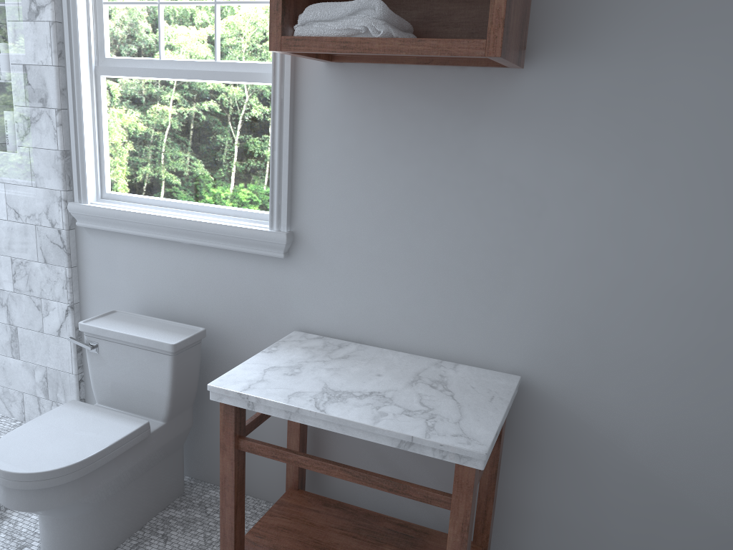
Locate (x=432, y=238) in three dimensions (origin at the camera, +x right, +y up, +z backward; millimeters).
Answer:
(217, 118, -2077)

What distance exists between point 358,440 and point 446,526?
436mm

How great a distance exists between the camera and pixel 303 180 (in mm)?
2209

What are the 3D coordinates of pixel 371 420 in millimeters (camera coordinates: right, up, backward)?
(14, -390, -1700)

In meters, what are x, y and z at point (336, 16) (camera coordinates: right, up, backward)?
(-0.08, 0.69, -1.70)

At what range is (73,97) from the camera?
8.17ft

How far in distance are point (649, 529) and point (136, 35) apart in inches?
566

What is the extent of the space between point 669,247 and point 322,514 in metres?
1.45

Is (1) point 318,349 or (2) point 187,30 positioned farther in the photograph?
(2) point 187,30

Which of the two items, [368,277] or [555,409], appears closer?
[555,409]

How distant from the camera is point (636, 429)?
6.44 ft

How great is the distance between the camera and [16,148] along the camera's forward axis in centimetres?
499

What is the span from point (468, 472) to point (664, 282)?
0.80 metres

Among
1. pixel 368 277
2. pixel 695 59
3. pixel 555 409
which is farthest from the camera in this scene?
pixel 368 277

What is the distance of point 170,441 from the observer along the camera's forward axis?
2391mm

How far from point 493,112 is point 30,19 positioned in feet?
16.3

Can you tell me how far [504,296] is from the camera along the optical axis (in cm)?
203

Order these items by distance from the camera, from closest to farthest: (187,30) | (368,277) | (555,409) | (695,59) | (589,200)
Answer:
(695,59) → (589,200) → (555,409) → (368,277) → (187,30)

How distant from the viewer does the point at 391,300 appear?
218 centimetres

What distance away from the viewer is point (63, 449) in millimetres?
2032

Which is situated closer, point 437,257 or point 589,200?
point 589,200

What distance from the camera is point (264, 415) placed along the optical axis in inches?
82.2

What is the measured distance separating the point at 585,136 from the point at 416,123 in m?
0.52
